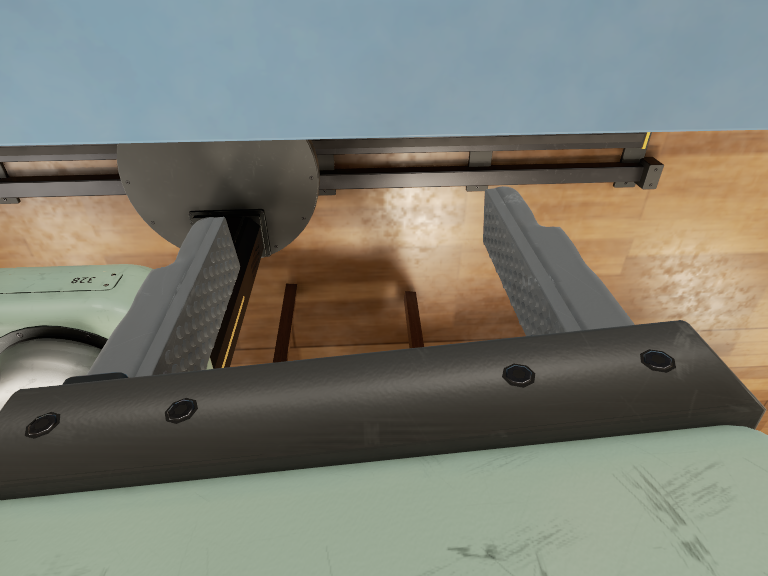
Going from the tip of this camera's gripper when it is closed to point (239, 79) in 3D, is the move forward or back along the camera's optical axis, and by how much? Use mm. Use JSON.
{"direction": "forward", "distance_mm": 221}

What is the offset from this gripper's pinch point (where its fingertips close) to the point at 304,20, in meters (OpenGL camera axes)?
(-0.051, 0.181, -0.200)

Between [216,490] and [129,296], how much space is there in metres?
0.459

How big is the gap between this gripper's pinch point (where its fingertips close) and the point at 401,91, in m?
0.274

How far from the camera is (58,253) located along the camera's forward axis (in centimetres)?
137.8

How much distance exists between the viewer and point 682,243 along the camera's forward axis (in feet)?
4.862

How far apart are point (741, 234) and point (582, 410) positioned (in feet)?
5.824

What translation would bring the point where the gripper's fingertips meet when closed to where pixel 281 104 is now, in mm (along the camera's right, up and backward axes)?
(-75, 130, -234)

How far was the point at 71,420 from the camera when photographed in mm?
72

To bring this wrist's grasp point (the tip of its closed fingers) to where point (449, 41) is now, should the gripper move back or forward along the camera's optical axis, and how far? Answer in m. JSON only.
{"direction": "forward", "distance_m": 0.214}

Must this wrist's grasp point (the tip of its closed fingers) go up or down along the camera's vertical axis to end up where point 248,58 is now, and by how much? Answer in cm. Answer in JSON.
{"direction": "up", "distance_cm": 15.8}

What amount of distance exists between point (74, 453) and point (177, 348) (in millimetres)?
44

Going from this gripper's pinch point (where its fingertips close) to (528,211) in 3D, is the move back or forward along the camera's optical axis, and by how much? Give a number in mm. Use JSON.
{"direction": "back", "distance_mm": 21}

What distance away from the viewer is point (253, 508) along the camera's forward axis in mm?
57

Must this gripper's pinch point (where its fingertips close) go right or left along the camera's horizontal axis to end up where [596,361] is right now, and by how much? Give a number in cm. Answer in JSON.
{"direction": "right", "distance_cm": 4.1}

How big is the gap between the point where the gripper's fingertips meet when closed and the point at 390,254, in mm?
1284

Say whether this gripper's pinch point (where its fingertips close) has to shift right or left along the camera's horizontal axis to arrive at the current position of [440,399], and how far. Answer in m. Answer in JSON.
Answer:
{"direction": "right", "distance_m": 0.017}

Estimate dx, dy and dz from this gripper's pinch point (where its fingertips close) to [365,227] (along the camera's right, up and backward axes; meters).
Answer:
(-0.044, 0.154, -1.224)

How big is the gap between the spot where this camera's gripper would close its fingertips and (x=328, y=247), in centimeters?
126.9

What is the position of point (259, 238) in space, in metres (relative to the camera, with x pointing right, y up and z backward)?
(-0.274, 0.109, -1.065)
